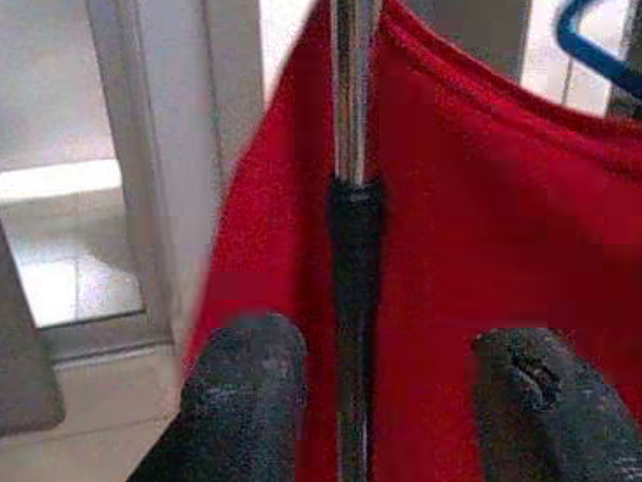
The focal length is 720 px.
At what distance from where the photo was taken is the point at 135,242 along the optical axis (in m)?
1.17

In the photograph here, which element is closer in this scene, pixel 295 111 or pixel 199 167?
pixel 295 111

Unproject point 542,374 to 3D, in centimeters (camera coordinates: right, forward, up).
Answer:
(2.5, 7.8, -1.5)

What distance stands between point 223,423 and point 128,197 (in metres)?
1.10

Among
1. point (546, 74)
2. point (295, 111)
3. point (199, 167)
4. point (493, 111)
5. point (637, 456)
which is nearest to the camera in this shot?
point (637, 456)

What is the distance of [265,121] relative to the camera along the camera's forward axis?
366 mm

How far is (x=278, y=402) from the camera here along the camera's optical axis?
0.08 metres

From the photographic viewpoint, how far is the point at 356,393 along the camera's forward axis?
0.38 m

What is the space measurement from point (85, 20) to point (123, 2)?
3.74 inches

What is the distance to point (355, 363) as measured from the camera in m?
0.37

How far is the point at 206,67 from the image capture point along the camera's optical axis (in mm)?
974

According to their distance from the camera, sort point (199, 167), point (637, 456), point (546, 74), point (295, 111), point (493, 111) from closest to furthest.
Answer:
point (637, 456) < point (493, 111) < point (295, 111) < point (546, 74) < point (199, 167)

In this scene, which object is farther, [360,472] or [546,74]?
[546,74]

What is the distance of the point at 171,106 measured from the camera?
39.75 inches

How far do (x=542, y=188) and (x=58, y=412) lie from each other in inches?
38.94

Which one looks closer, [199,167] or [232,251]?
[232,251]

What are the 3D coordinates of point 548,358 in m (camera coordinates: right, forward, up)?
(0.026, 0.080, -0.014)

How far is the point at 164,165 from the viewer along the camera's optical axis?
1060 mm

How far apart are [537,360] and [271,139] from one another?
11.62 inches

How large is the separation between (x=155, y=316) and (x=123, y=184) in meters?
0.25

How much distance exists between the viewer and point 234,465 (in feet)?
0.22

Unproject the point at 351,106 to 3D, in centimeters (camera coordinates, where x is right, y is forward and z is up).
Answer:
(1.3, 29.8, 5.5)

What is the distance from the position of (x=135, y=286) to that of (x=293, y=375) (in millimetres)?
1211
